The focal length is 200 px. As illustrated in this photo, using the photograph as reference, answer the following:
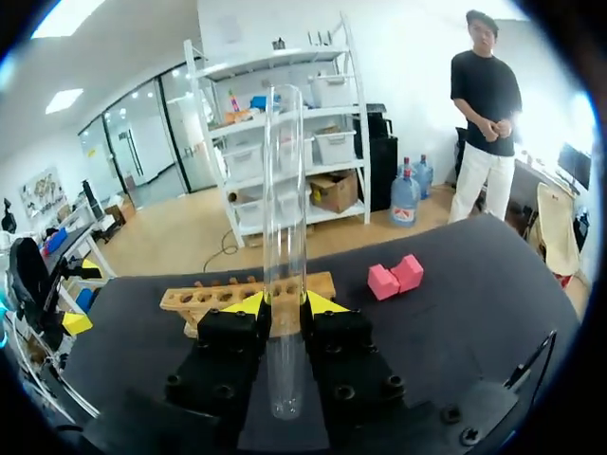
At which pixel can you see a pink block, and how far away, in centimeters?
(397, 277), 28.5 centimeters

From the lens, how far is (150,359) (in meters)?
0.213

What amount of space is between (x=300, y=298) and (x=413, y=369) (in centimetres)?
23.0

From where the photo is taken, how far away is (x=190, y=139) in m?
2.883

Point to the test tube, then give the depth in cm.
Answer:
(285, 238), 8.6 cm

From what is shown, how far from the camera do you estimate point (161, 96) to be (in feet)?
7.655

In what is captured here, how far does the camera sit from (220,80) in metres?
1.378

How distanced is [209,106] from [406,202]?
1892 millimetres

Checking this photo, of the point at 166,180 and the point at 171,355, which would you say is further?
the point at 166,180

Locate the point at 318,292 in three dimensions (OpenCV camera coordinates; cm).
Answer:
(3.0, 8.2, 21.7)

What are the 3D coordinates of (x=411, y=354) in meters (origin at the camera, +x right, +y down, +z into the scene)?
(0.159, 0.177, 0.186)

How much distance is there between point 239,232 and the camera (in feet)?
5.477

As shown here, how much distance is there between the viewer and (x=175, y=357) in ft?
0.737

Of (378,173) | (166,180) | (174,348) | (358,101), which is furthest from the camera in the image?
(166,180)

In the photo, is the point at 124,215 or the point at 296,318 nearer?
the point at 296,318

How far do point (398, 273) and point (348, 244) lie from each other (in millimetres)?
1285

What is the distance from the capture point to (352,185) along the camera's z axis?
160.5 cm

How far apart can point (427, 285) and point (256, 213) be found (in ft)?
4.659

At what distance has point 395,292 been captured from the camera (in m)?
0.274
